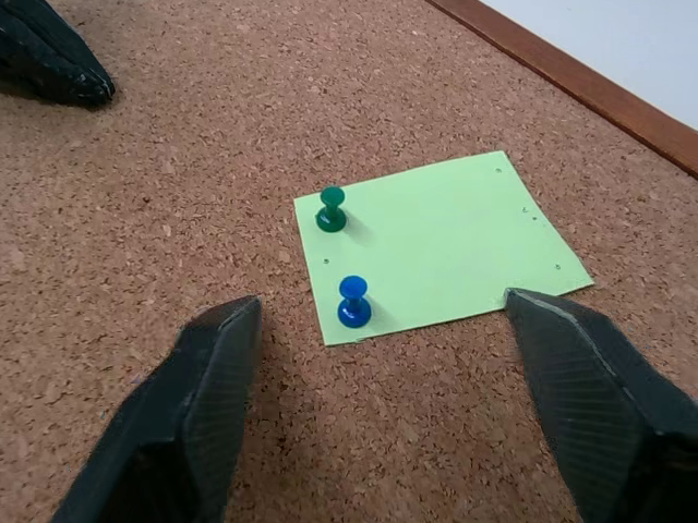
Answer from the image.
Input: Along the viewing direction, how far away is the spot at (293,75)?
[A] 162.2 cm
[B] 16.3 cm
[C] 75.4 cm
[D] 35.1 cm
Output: [B] 16.3 cm
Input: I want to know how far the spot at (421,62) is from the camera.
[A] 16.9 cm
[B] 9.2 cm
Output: [A] 16.9 cm
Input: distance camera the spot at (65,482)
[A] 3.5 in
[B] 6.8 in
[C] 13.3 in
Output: [A] 3.5 in
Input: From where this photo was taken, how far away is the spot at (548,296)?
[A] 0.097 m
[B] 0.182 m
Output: [A] 0.097 m
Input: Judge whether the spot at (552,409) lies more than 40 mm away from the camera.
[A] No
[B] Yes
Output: [B] Yes
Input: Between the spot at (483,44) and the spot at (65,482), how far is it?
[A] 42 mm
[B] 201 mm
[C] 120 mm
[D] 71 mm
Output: [B] 201 mm
